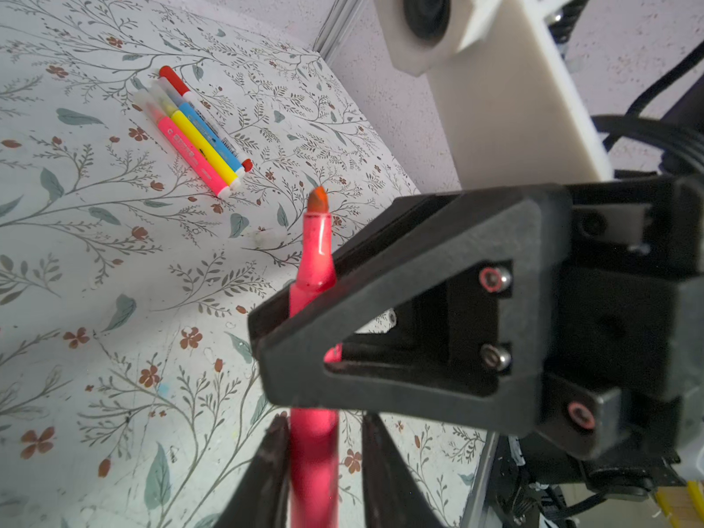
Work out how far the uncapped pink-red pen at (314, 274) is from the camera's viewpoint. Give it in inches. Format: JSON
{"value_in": 3.4}
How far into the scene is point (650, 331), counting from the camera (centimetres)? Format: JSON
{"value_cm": 7.4}
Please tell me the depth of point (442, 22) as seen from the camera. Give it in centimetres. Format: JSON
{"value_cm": 8.7}
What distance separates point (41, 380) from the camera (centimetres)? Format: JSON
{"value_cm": 15.9}
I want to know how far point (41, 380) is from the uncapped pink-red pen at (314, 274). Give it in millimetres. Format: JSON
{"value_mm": 195}
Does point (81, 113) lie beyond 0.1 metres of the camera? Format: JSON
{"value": true}
